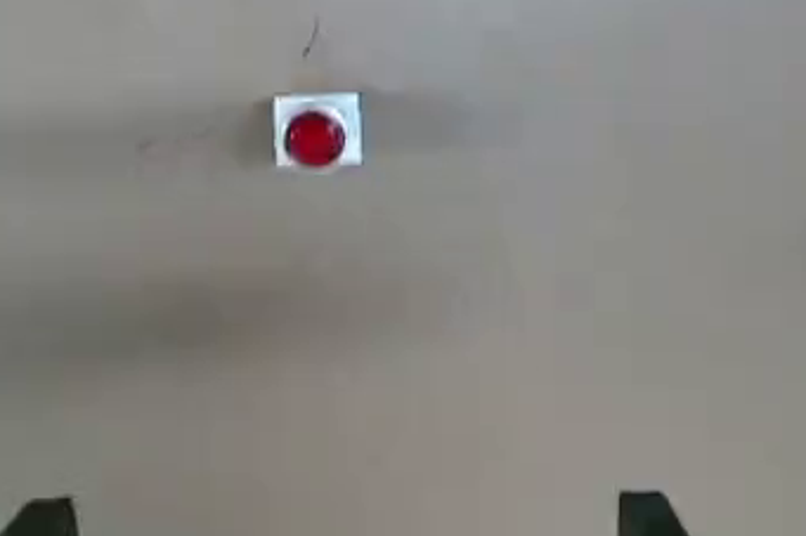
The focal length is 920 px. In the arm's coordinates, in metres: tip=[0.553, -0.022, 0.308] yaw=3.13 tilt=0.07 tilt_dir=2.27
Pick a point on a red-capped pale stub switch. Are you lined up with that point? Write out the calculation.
Red-capped pale stub switch: pixel (317, 128)
Spot straight below the gripper: (363, 190)
Gap right in the picture ~ -0.017 m
Gap up in the picture ~ 0.038 m
Picture right, in the arm's axes = (cos(yaw), sin(yaw)) = (cos(3.13), sin(3.13)) = (-1.000, 0.012)
Picture up, in the arm's axes = (-sin(yaw), cos(yaw)) = (-0.012, -1.000)
Move = gap right * picture right + gap up * picture up = -0.017 * (-1.000, 0.012) + 0.038 * (-0.012, -1.000) = (0.017, -0.038) m
New position = tip + move = (0.553, -0.022) + (0.017, -0.038) = (0.570, -0.060) m
Length of the move = sqrt(0.017**2 + (-0.038)**2) = 0.042 m
Lined up (within 0.02 m)? 0.042 >= 0.02, so no
